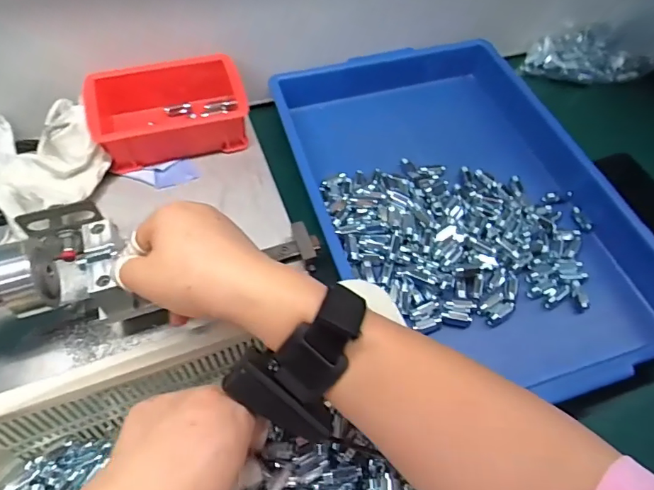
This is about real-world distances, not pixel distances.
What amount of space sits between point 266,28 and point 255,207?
21.5 centimetres

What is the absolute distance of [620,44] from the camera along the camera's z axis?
594mm

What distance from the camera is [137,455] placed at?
0.25 meters

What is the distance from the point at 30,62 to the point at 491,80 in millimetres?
525

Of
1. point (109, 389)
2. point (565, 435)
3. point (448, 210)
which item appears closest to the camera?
point (565, 435)

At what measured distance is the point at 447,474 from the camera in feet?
0.88

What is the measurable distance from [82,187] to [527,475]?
43.7cm

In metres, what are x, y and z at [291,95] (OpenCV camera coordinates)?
(-0.041, -0.176, 0.556)

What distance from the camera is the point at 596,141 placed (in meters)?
1.05

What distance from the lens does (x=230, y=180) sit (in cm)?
48.8

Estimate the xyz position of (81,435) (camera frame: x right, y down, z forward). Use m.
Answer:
(-0.176, 0.136, 0.342)

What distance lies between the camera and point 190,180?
1.599ft

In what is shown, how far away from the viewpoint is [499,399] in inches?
10.45

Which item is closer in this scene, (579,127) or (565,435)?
(565,435)

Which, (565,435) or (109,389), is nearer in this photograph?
(565,435)

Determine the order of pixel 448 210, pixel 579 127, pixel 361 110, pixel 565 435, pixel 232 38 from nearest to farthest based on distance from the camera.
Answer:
1. pixel 565 435
2. pixel 448 210
3. pixel 232 38
4. pixel 361 110
5. pixel 579 127

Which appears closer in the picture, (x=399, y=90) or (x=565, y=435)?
(x=565, y=435)

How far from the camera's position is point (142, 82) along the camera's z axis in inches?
19.71

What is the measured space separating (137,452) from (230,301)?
9.2 cm

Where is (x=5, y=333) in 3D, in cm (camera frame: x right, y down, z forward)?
(-25.5, 7.0, 38.0)

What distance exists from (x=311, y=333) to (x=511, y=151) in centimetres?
40.5

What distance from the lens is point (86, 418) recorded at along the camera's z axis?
1.105 feet

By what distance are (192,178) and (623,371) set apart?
42.2 cm
